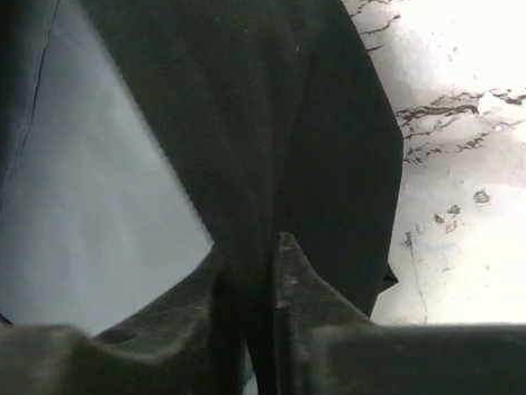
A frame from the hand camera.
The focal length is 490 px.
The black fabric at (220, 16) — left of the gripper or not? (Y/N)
Y
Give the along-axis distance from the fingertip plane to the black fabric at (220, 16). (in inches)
About 1.8 inches.
